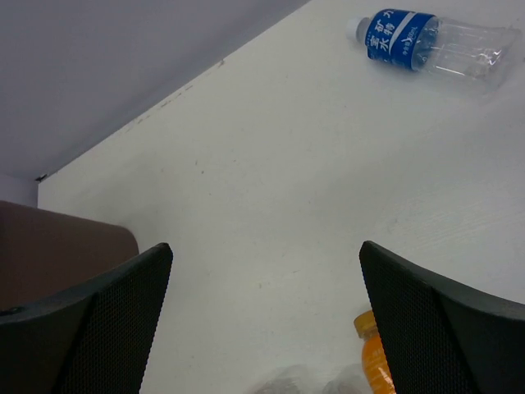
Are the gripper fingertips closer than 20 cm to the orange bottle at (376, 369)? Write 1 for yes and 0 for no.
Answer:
0
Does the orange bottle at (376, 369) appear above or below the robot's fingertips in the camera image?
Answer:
below
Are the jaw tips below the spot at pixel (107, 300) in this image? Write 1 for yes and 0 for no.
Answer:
0
